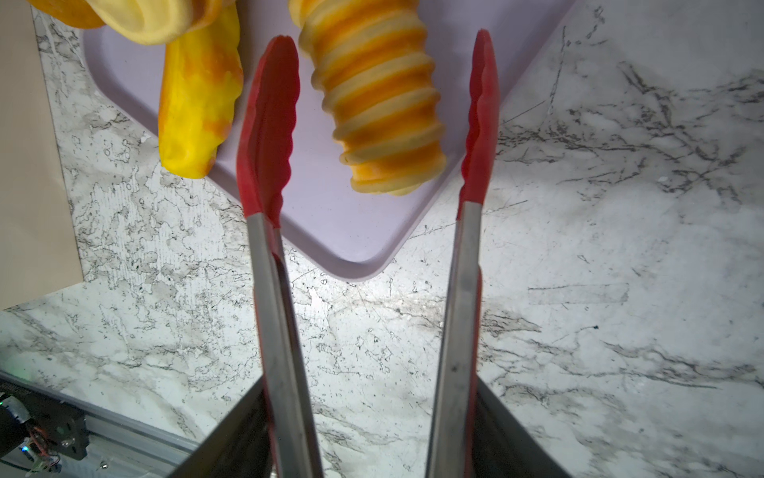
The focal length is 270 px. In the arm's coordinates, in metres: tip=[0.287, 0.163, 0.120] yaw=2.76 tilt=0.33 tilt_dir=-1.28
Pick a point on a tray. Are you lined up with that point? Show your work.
Tray: pixel (351, 230)
Spot straight below the gripper: (398, 270)
Gap right in the picture ≈ -0.035 m
Gap up in the picture ≈ 0.028 m
Picture right, in the arm's axes = (cos(yaw), sin(yaw)) = (cos(2.76), sin(2.76)) = (-0.928, 0.372)
Picture up, in the arm's axes = (-sin(yaw), cos(yaw)) = (-0.372, -0.928)
Move = gap right · picture right + gap up · picture up = -0.035 · (-0.928, 0.372) + 0.028 · (-0.372, -0.928) = (0.022, -0.039) m
Goal = tip + move = (0.287, 0.163) + (0.022, -0.039) = (0.309, 0.124) m
Distance to move = √(0.022² + (-0.039)²) = 0.045 m
Lined up (within 0.02 m)? 0.045 ≥ 0.02, so no
